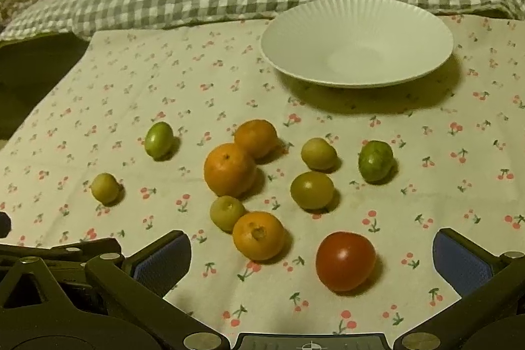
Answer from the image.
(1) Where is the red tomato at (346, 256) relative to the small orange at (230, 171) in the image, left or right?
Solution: right
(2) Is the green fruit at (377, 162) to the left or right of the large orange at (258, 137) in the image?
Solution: right
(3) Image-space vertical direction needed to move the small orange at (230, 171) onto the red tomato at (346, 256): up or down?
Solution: down
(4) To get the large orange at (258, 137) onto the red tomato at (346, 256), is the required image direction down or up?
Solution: down
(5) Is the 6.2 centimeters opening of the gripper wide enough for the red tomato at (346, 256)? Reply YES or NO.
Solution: YES
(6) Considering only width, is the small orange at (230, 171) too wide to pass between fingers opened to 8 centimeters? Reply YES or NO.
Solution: NO
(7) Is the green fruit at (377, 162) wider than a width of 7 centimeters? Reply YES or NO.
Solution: NO
